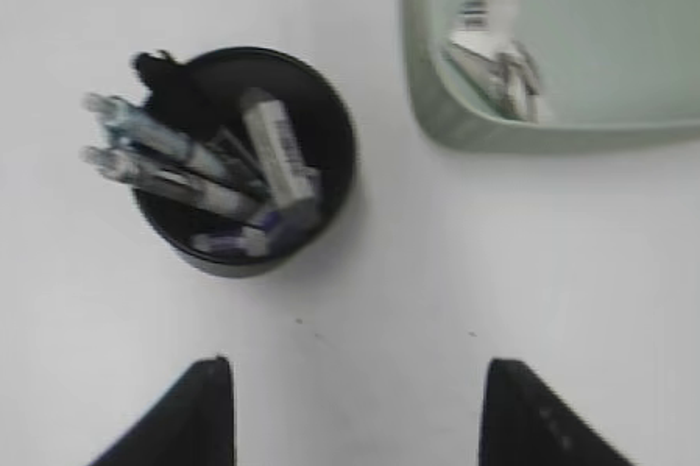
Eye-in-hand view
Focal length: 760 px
Prompt: what correction lines the end effector up with the waste paper at pixel (496, 49)? horizontal and vertical
Answer in a sentence.
Response: Aiming the tool tip at the waste paper at pixel (496, 49) without moving forward requires 0.077 meters right and 0.009 meters up.

Prompt: From the wrist camera view, how far is the holder at pixel (243, 161) from the fingertips? Answer in a sentence.
Response: The Euclidean distance from the gripper fingertips to the holder at pixel (243, 161) is 0.209 meters.

Prompt: Tell me how far the end effector's fingertips are from the eraser at pixel (275, 147). Reply in plain English.
Response: Distance from the fingertips to the eraser at pixel (275, 147): 0.187 meters.

